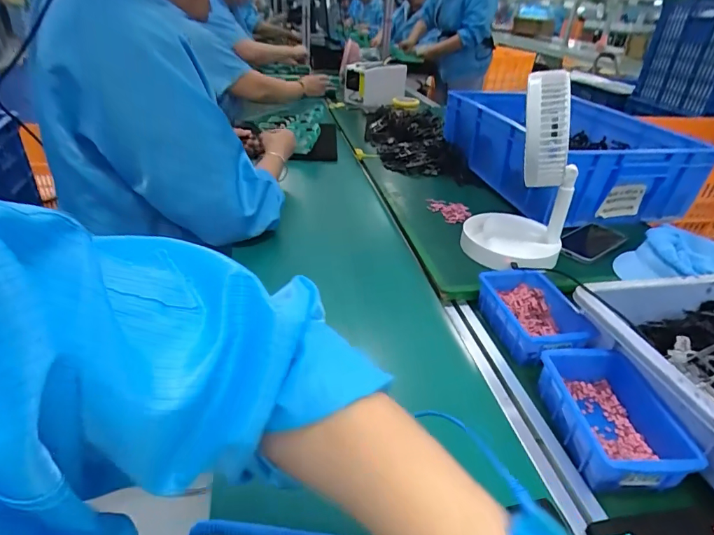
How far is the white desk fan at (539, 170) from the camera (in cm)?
65.8
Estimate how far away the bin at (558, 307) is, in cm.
58.7
